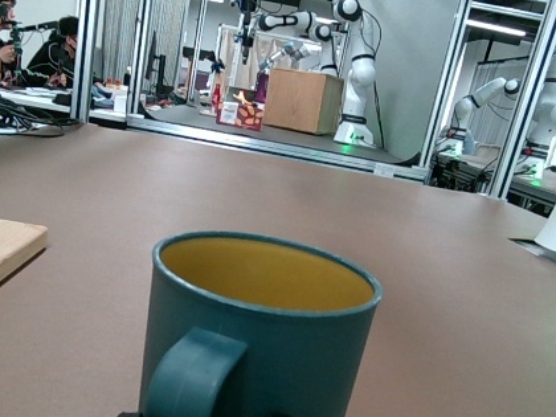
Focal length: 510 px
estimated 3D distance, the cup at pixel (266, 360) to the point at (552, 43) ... 147.6 cm
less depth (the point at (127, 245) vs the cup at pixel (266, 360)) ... The cup at pixel (266, 360)
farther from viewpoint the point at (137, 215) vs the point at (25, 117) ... The point at (25, 117)
